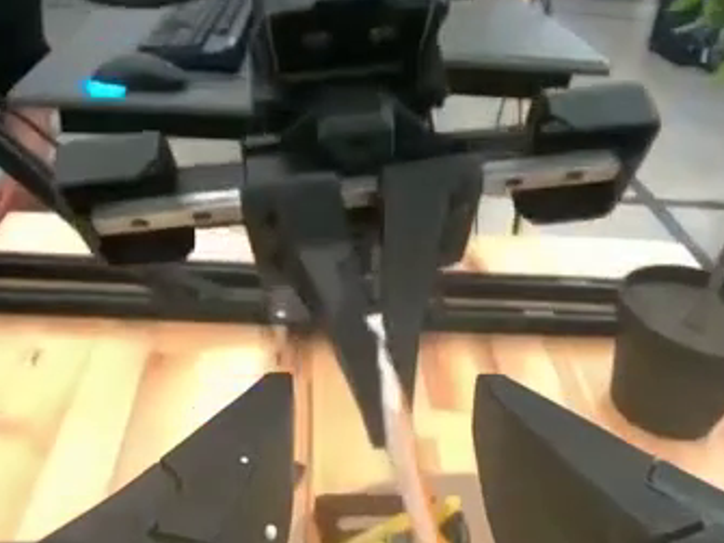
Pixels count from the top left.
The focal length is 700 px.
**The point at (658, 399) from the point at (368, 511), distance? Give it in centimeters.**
26.0 centimeters.

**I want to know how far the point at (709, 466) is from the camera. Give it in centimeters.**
53.2 centimeters.

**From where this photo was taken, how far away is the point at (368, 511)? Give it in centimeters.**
39.5 centimeters.

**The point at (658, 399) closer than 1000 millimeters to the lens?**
Yes.

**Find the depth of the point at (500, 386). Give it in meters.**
0.100 meters.

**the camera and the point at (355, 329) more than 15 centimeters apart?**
Yes.

